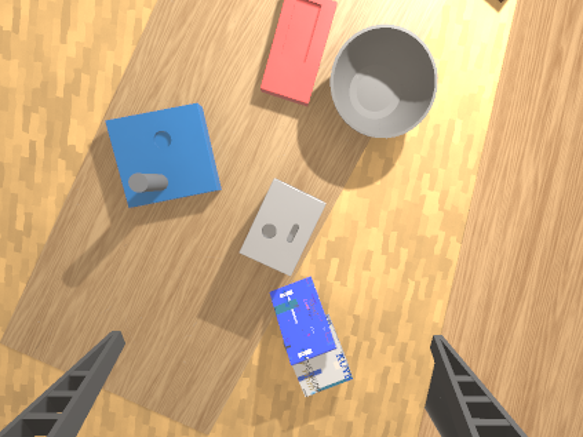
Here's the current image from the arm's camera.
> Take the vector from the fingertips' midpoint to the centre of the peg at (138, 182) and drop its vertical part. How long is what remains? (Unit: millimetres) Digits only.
143
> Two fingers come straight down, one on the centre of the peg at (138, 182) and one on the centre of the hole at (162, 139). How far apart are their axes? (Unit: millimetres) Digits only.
45
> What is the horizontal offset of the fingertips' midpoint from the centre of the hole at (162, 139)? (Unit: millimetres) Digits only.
158
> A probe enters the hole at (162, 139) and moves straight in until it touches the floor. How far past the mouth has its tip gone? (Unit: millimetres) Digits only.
4
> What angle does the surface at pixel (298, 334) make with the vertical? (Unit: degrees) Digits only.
56
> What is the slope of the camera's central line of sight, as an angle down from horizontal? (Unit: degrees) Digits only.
84
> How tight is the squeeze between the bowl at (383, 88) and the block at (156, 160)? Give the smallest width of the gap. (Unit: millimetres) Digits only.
138
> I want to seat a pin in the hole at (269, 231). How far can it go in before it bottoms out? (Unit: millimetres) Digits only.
8
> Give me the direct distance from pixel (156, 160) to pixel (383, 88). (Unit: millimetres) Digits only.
259
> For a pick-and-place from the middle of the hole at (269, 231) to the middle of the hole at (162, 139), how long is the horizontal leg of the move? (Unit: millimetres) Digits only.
146
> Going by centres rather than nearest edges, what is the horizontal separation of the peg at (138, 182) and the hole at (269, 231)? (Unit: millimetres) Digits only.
127
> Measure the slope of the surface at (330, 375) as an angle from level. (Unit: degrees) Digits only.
0
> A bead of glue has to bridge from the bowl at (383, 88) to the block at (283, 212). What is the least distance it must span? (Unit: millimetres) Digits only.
79
